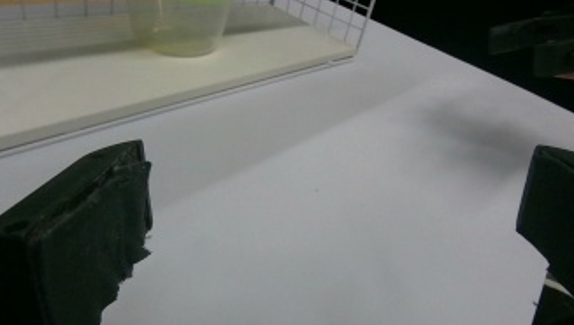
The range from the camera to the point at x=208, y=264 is 192 mm.
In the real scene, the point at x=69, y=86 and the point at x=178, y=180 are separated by 107 mm, point to point.
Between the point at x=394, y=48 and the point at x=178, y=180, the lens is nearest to the point at x=178, y=180.
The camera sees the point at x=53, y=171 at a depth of 217 mm.
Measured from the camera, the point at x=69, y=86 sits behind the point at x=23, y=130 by 43 mm.
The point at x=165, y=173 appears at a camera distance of 236 mm.
